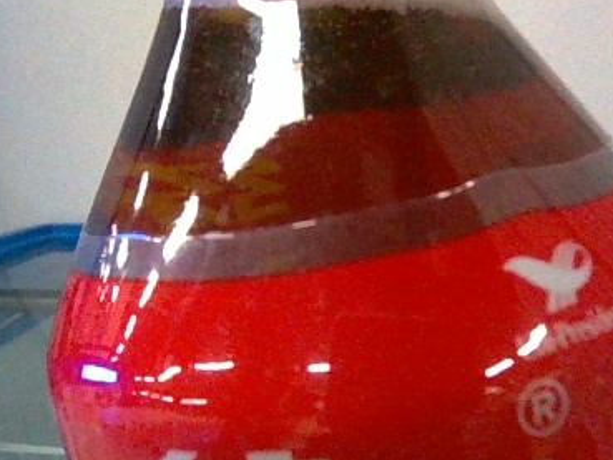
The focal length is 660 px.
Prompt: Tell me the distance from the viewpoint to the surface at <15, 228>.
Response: 95.2 cm

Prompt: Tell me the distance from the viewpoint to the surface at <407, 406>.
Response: 6.4 cm

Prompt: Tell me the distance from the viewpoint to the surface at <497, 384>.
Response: 6.5 cm

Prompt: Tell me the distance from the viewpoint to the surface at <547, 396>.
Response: 6.5 cm

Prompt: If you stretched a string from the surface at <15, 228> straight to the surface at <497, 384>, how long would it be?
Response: 98.6 cm

